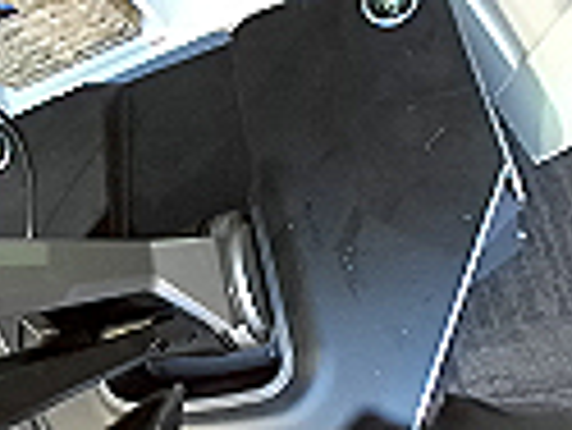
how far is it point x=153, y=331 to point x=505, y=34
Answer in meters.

around 0.485 m

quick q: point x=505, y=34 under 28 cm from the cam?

no

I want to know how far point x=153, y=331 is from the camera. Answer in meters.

around 0.253 m

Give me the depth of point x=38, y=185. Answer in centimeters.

around 50.4 cm

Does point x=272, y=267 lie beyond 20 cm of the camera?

yes

